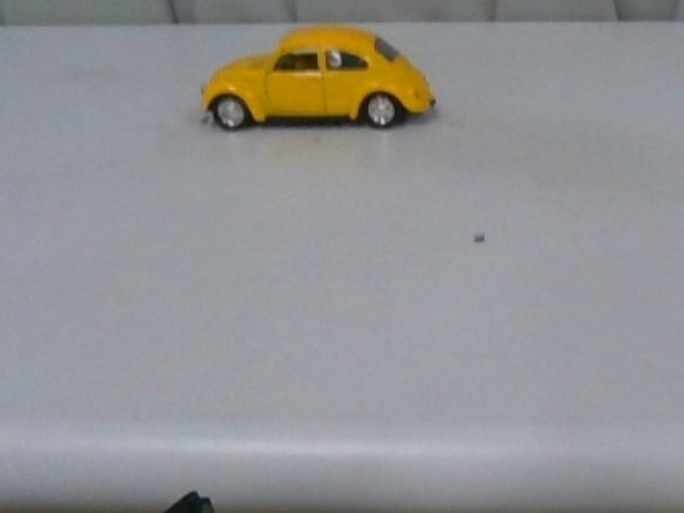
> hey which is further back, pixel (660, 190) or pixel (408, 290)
pixel (660, 190)
